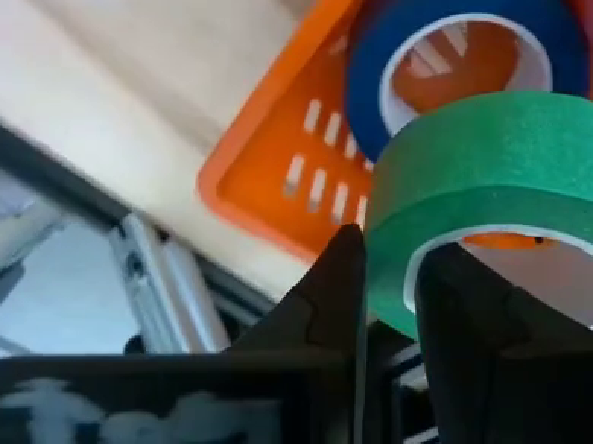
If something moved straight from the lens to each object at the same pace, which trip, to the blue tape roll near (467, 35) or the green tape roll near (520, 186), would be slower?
The blue tape roll.
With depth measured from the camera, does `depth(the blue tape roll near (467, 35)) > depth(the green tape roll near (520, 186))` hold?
Yes.
